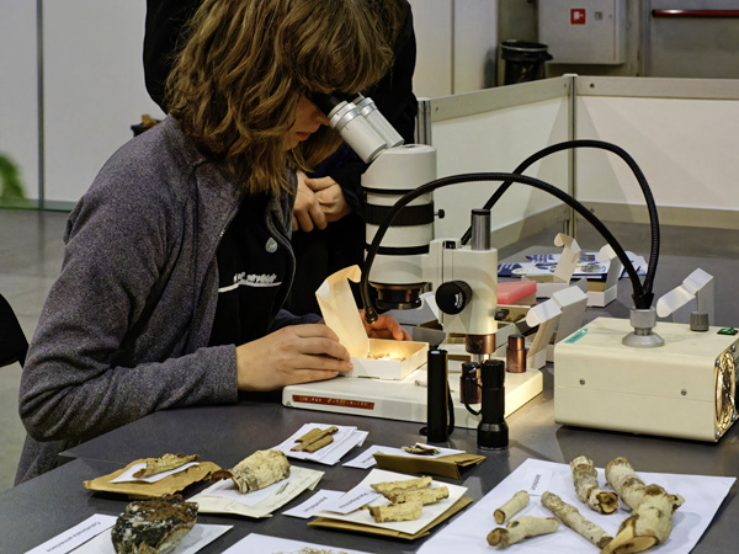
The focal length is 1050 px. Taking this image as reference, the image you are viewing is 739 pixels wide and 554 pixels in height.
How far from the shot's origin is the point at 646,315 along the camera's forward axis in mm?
1394

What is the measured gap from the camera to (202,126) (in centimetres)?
155

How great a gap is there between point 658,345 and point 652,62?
6441mm

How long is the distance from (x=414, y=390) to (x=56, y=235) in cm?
517

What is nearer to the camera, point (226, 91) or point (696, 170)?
point (226, 91)

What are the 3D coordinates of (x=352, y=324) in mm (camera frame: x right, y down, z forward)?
(-26, 74, 1648)

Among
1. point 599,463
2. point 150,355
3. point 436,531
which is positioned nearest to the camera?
point 436,531

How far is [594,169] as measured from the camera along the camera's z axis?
13.2 feet

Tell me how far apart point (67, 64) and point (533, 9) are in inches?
137

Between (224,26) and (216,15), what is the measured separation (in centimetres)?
2

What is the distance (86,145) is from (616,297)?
196 inches

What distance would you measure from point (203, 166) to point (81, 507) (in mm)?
591

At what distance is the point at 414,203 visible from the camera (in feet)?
4.51

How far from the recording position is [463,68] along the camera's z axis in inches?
281

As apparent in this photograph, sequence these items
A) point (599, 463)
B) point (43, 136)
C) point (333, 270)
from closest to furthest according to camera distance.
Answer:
point (599, 463)
point (333, 270)
point (43, 136)

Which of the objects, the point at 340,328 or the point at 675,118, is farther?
the point at 675,118

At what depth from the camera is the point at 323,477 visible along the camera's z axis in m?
1.27

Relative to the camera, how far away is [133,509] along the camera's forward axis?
3.51 feet

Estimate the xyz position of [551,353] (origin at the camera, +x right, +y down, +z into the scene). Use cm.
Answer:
(30, 13, 174)

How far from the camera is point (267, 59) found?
1513mm

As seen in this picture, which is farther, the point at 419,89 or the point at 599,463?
the point at 419,89

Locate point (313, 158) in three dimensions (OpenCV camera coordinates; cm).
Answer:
(-10, -20, 178)

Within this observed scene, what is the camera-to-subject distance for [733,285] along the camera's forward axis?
2.41 meters
